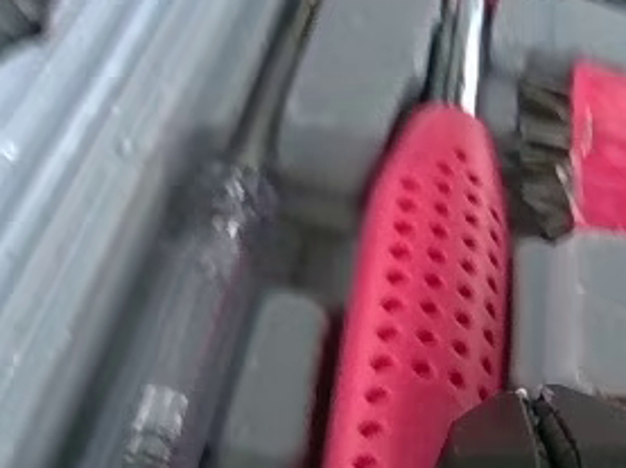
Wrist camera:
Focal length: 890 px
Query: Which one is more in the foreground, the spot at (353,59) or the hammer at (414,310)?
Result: the hammer at (414,310)
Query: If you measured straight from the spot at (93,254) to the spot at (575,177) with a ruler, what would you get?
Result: 7.4 cm
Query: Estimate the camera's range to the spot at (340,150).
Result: 13.1 cm
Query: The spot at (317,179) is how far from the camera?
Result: 13.0 cm
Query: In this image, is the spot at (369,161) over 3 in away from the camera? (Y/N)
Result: Y
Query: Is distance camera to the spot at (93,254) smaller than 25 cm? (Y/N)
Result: Y
